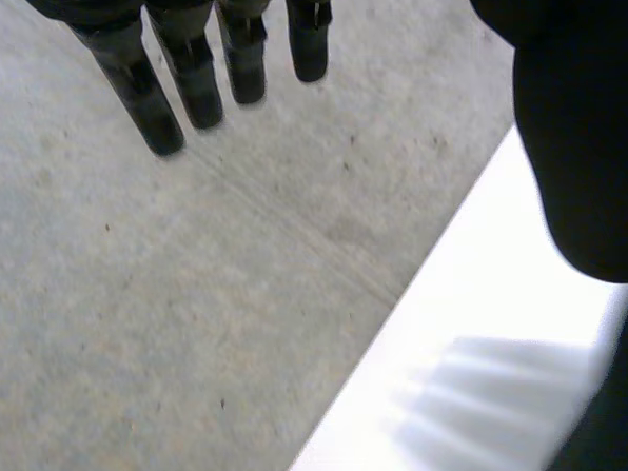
Prompt: Which is the far one, point 14,52 or the cloth seen at 487,292?
Response: point 14,52

Prompt: What's the straight distance from the cloth seen at 487,292 over to point 262,455?
Response: roughly 29.8 centimeters

Prompt: point 300,208 further than 70 centimeters from cam
(yes/no)
Response: no

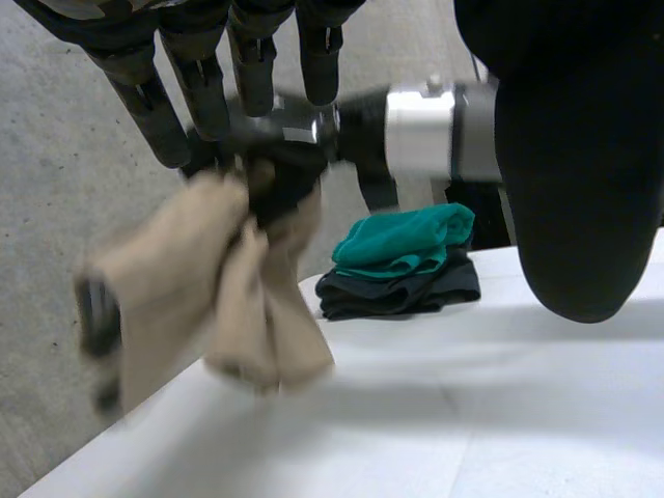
Prompt: Which is the far one, the teal cloth seen at 399,233 or point 455,43?
Response: point 455,43

Prompt: What's the straight distance from the teal cloth seen at 399,233 over to point 596,447?
Response: roughly 37.1 centimeters

Prompt: point 322,305 further than 170 centimeters from cam
(yes/no)
Response: no

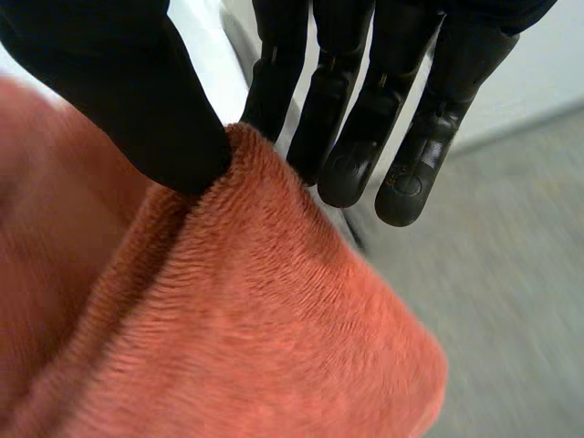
Prompt: Which is the far one, point 441,210 or point 494,375?
Response: point 441,210

Prompt: What's the straight distance from point 515,235 over to point 494,375?
Response: roughly 25.9 centimeters

Prompt: point 370,136 further than 9 centimeters from cam
(yes/no)
Response: yes

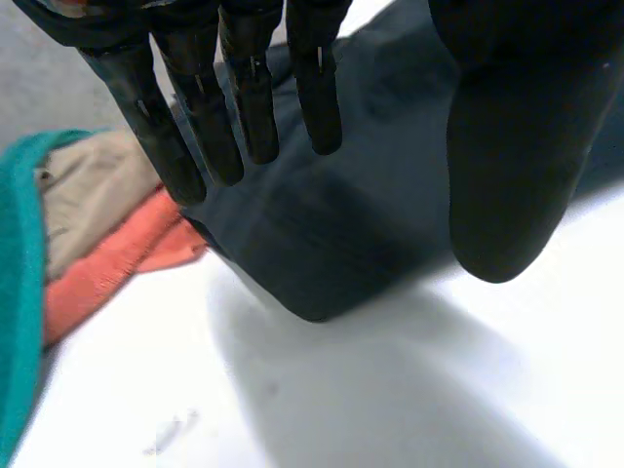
Prompt: Which is the far one, point 358,367 or point 16,280?
Response: point 16,280

Prompt: What's the straight distance from point 120,397 over to point 515,433?
Response: roughly 18.6 centimeters

Prompt: point 4,289 further than 10 centimeters from cam
(yes/no)
Response: yes

